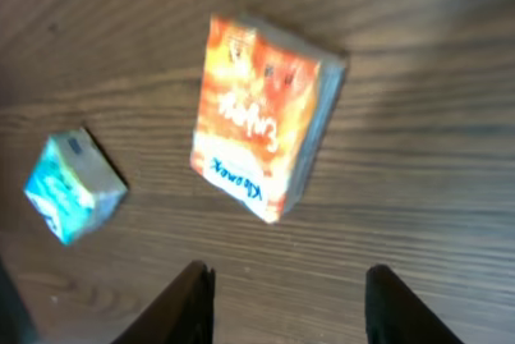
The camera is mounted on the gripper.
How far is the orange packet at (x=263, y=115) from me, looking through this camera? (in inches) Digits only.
6.3
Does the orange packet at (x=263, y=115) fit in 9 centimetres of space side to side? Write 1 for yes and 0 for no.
1
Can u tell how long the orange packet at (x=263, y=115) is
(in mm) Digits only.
75
